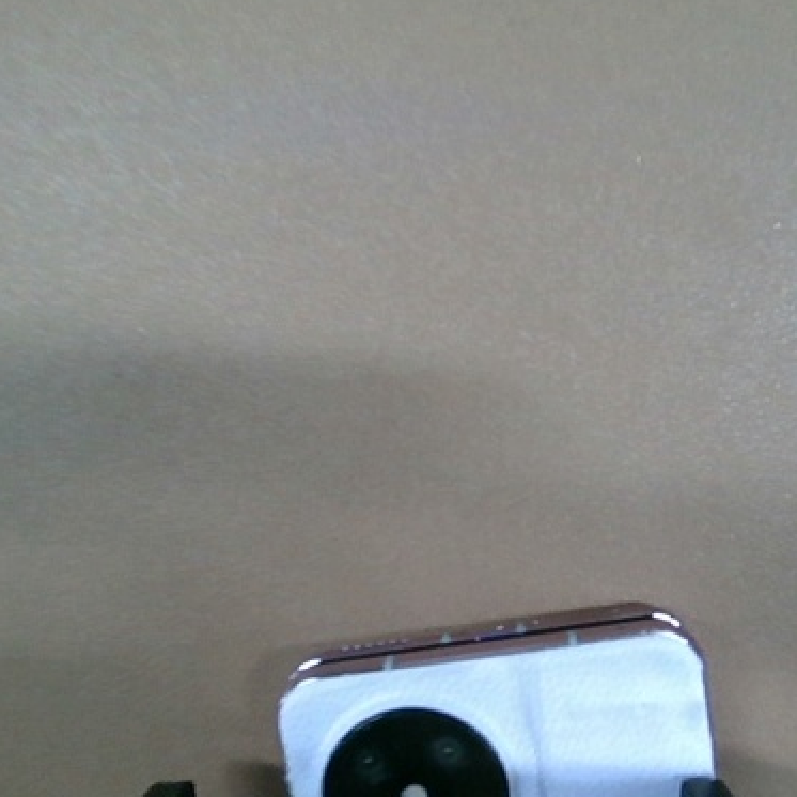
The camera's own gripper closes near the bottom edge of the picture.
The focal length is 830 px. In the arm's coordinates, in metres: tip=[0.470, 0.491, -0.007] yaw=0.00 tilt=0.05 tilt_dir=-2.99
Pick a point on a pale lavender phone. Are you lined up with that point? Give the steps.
Pale lavender phone: at (513, 725)
Going straight down, the gripper lands at: (442, 793)
Gap right in the image ≈ 0.015 m
Gap up in the image ≈ 0.023 m
Image right, in the arm's axes = (cos(yaw), sin(yaw)) = (cos(0.00), sin(0.00)) = (1.000, 0.000)
Image up, in the arm's axes = (-sin(yaw), cos(yaw)) = (0.000, 1.000)
Move = gap right × image right + gap up × image up = 0.015 × (1.000, 0.000) + 0.023 × (0.000, 1.000) = (0.015, 0.023) m
Target = tip + move = (0.470, 0.491) + (0.015, 0.023) = (0.485, 0.514) m
Length of the move = √(0.015² + 0.023²) = 0.027 m
Lined up (within 0.02 m)? 0.027 ≥ 0.02, so no
